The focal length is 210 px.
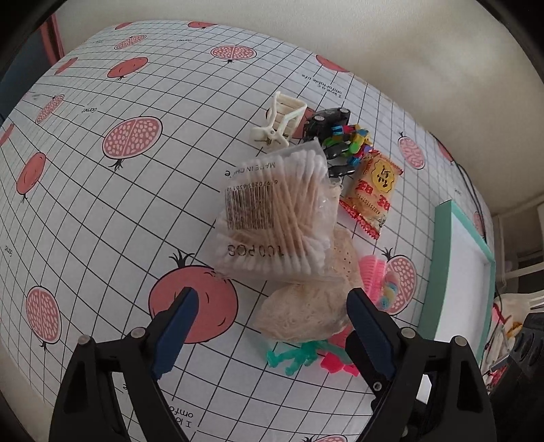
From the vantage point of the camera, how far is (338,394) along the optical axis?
0.150m

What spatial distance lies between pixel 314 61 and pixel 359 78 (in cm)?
9.2

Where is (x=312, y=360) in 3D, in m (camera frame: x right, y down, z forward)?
(0.036, 0.108, 0.154)

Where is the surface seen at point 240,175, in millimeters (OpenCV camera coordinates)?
(-19, -35, 121)

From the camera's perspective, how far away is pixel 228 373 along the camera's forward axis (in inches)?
5.41

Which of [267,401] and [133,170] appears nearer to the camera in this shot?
[267,401]

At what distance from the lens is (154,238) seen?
5.93 inches

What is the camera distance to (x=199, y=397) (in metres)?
0.125

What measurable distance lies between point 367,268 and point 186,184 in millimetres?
168

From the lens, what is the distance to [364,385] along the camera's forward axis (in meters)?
0.157

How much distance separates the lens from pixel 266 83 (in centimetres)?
22.3

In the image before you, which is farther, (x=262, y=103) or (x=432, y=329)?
(x=262, y=103)

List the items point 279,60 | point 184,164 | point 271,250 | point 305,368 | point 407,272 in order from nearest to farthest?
point 271,250
point 305,368
point 184,164
point 407,272
point 279,60

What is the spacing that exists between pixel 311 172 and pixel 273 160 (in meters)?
0.023

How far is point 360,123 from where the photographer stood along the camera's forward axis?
24.3cm

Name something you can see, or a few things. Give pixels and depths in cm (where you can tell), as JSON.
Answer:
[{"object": "beige lace scrunchie", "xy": [306, 309]}, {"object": "snack packet", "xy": [374, 187], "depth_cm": 18.3}]

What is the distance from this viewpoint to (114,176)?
0.501ft

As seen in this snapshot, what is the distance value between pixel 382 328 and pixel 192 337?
13.2cm
